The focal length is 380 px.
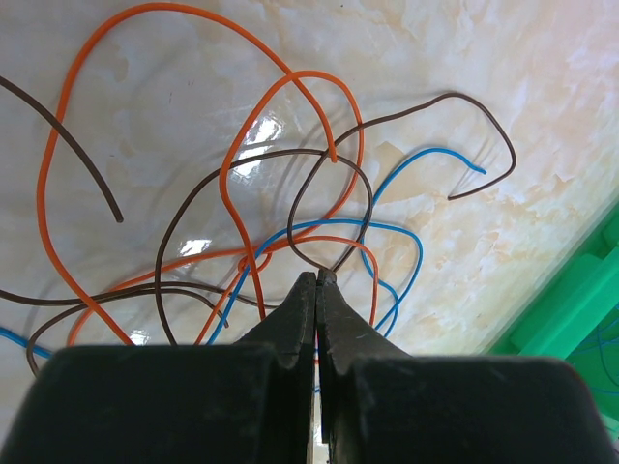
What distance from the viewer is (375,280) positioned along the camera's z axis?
0.674 ft

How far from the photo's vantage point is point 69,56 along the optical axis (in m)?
0.100

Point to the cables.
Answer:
(291,233)

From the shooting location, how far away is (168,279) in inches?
5.78

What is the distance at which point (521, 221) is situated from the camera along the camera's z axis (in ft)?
0.829

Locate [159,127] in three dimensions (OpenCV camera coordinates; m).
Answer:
(-0.049, -0.033, 0.119)

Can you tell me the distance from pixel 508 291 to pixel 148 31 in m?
0.293

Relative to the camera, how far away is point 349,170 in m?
0.163

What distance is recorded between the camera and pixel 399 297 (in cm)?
22.7

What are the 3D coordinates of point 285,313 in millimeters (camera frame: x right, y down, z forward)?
(-8, 21, 99)

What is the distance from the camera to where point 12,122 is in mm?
101

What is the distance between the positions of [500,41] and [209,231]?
152mm

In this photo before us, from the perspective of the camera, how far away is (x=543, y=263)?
0.301m

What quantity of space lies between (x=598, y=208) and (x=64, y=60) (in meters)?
0.356

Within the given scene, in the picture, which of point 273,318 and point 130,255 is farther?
point 130,255

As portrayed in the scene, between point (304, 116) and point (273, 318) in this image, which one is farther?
point (304, 116)

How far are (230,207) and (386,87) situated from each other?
0.256 ft

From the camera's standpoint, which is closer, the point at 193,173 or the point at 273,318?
the point at 273,318
